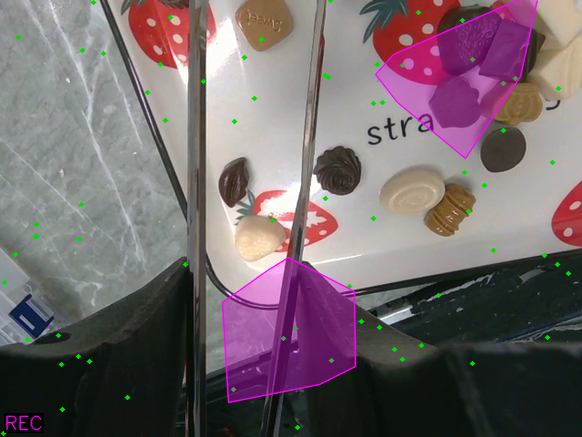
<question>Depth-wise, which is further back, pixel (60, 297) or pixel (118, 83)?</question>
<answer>pixel (60, 297)</answer>
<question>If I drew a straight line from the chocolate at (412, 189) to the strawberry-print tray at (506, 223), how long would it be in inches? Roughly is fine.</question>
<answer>3 in</answer>
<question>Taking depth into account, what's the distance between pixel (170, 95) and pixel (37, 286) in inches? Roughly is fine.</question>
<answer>8 in</answer>
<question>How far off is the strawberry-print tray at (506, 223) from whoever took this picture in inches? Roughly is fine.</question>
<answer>10 in</answer>
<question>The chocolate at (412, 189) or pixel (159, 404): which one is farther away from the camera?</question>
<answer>the chocolate at (412, 189)</answer>
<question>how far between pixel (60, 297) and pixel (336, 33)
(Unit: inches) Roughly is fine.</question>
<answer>11 in</answer>
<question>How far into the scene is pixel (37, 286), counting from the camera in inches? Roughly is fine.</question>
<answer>12 in</answer>
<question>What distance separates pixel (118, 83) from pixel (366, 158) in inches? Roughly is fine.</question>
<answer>6 in</answer>
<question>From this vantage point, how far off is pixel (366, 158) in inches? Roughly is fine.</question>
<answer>10 in</answer>
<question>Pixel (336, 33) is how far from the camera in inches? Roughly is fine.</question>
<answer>9 in</answer>
